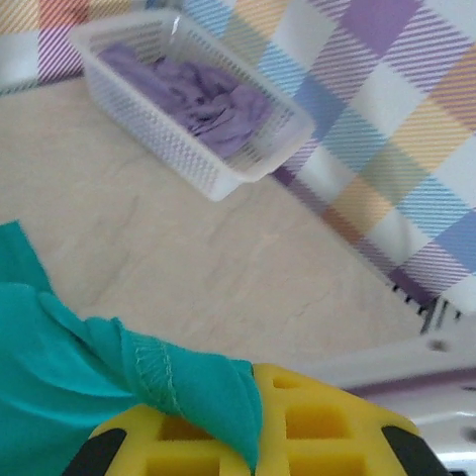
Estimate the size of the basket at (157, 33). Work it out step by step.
Actual size: about 35.6 cm
Opposite edges: (95, 21), (274, 169)
Apparent size = sqrt((274 - 95)^2 + (169 - 21)^2) = 232 px
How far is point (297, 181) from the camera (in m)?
0.791
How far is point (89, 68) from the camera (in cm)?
57.2
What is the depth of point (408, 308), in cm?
67.9
